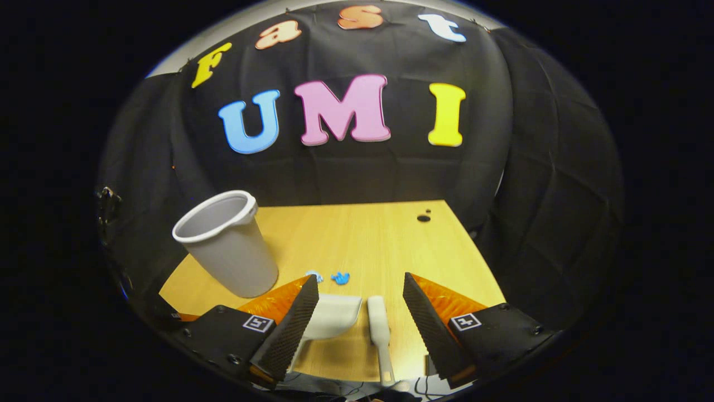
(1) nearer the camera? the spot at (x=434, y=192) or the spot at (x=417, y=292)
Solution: spot at (x=417, y=292)
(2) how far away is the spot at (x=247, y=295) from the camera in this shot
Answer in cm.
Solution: 33.0
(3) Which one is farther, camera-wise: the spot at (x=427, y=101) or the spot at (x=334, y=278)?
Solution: spot at (x=427, y=101)
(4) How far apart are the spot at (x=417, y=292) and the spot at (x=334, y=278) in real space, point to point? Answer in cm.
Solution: 35.2
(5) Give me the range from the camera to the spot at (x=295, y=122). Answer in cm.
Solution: 57.5
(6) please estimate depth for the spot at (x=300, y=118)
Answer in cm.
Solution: 56.8
